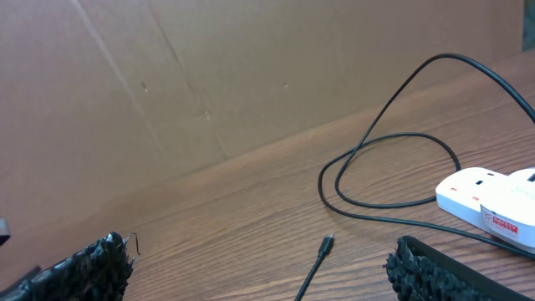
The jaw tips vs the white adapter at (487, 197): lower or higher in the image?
lower
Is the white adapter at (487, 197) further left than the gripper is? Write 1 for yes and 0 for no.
0
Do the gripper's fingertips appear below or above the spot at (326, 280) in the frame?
above
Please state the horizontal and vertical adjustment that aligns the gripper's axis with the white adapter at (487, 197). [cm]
right 20.5 centimeters, down 7.2 centimeters
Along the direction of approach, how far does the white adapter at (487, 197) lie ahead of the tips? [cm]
about 13.6 centimeters
